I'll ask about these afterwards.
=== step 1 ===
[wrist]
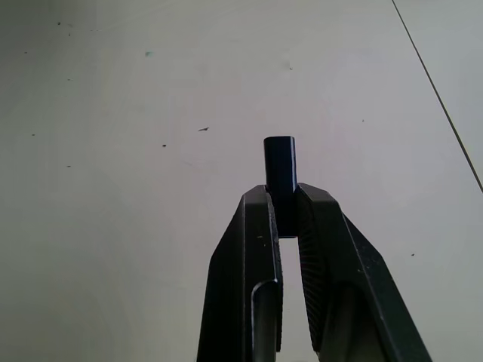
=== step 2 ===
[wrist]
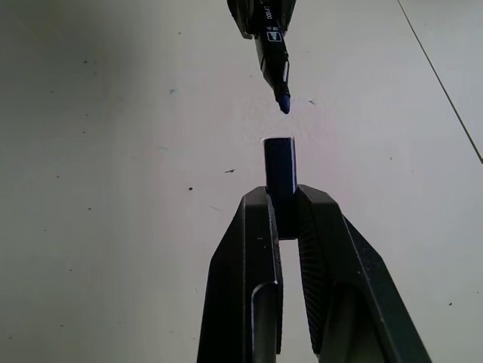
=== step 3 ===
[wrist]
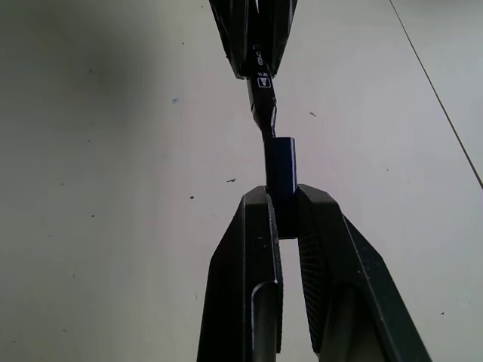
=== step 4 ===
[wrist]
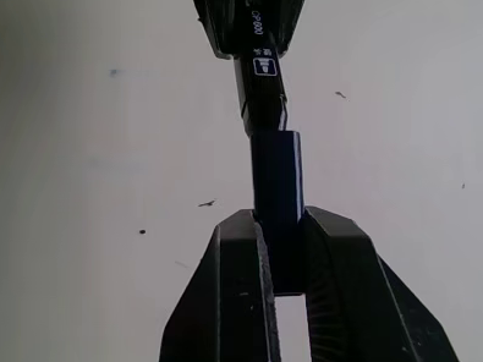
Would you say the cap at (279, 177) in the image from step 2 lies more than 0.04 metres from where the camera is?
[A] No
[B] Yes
[B] Yes
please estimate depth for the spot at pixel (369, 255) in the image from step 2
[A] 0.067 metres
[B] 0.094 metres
[A] 0.067 metres
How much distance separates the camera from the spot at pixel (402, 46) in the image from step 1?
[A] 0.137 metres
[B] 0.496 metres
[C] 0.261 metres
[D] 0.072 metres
[C] 0.261 metres
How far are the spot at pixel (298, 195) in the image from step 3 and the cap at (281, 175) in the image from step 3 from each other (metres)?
0.009 metres
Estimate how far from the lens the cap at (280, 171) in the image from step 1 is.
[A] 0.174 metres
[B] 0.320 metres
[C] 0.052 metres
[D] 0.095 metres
[D] 0.095 metres
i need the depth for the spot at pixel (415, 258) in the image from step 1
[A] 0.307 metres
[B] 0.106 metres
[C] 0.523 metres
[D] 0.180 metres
[D] 0.180 metres
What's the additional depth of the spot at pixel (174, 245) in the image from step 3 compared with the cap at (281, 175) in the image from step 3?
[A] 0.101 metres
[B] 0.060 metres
[B] 0.060 metres
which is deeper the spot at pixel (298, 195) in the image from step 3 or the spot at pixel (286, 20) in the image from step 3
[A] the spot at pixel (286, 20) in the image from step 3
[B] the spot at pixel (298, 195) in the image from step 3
[A] the spot at pixel (286, 20) in the image from step 3
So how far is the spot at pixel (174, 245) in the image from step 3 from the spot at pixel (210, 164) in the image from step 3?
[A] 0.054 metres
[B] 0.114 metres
[A] 0.054 metres
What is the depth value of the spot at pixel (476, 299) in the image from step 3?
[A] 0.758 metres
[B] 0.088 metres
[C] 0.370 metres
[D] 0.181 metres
[D] 0.181 metres
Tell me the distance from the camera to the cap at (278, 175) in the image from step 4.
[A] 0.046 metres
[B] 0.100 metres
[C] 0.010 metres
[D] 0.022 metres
[B] 0.100 metres
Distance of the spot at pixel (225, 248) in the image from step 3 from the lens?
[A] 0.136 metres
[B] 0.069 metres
[B] 0.069 metres
